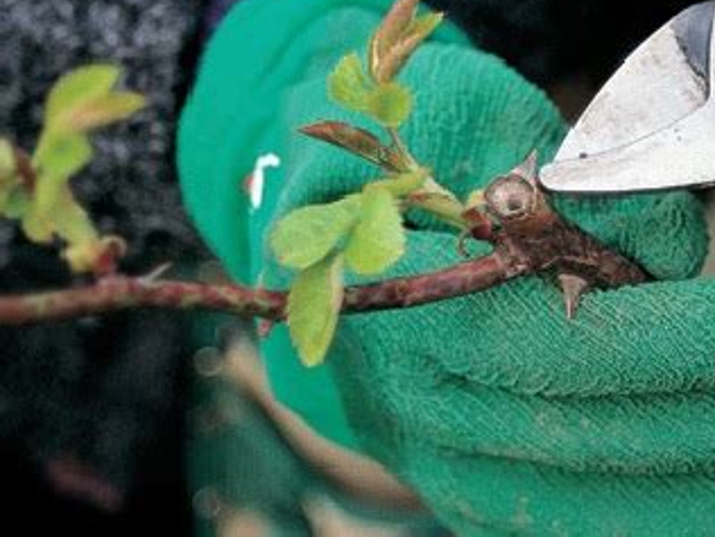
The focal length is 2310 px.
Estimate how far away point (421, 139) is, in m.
0.515
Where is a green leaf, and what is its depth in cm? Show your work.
Position in the image: (315, 309)
Endpoints: (304, 363), (324, 259)
Span in pixels = sqrt((324 - 304)^2 + (363 - 259)^2) = 106 px
Actual span: about 1.9 cm
Distance from the camera = focal length * actual span / span in pixels = 2310 * 1.9 / 106 = 41.4 cm
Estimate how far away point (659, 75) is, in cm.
47.9
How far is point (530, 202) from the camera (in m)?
0.449
